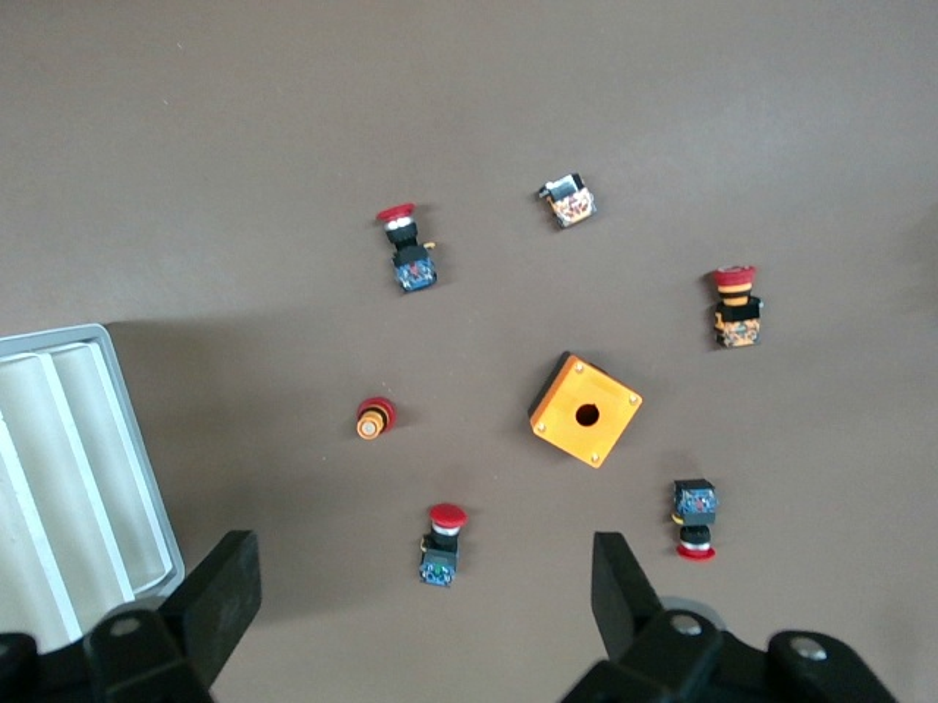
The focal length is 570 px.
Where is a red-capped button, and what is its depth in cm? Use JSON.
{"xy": [447, 516], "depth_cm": 57.4}
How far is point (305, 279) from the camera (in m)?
0.553
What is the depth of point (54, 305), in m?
0.558
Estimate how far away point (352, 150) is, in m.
0.532
